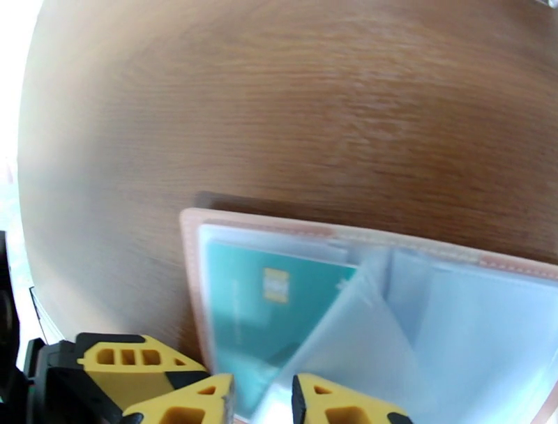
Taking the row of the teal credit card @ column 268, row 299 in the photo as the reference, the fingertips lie below it.
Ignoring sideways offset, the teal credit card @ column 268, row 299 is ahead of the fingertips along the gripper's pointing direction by 2.1 cm.
